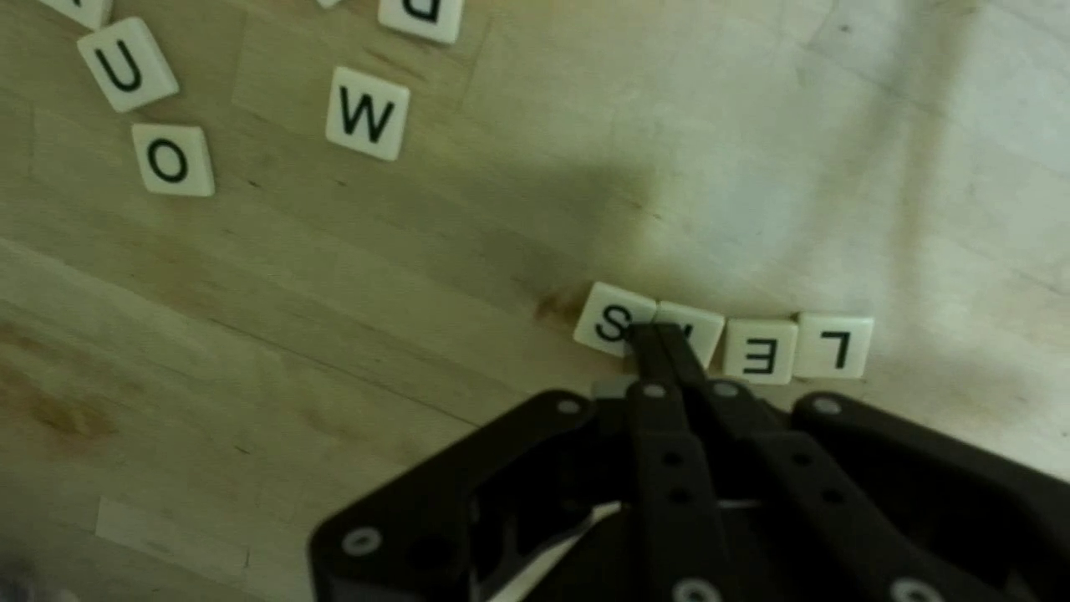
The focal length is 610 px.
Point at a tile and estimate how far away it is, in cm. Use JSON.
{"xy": [833, 335], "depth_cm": 16.6}
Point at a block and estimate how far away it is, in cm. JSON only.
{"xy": [120, 51], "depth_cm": 15.3}
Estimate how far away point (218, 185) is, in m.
0.170
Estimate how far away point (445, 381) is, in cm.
19.1
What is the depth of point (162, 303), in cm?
19.0
